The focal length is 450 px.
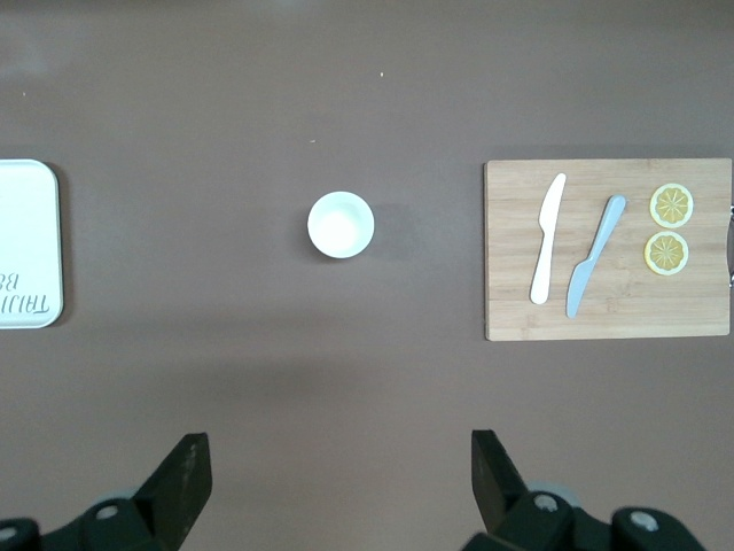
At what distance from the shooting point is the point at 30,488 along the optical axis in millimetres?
597

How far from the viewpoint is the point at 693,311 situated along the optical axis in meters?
0.589

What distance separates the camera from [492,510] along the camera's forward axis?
4.88 inches

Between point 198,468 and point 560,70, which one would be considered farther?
point 560,70

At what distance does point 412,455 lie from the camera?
0.604 metres

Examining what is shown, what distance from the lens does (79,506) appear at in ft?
1.964

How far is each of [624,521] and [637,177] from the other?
60.1cm

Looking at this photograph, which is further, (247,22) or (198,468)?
(247,22)

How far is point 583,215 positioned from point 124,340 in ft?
2.079

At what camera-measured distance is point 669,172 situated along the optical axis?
0.583 m

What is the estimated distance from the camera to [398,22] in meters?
0.586

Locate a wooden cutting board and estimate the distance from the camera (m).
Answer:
(607, 249), 0.584 m

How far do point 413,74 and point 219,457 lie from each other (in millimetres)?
578

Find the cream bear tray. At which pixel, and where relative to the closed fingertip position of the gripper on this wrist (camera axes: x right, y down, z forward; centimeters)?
(24,245), offset (-44.9, -10.3, 42.2)

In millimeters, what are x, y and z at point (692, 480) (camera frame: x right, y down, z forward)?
(448, 282, 611)

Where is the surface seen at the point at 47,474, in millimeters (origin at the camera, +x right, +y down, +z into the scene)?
(-437, 268, 597)

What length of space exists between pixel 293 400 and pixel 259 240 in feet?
0.719

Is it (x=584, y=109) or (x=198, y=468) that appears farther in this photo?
(x=584, y=109)

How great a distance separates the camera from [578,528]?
9.9 cm
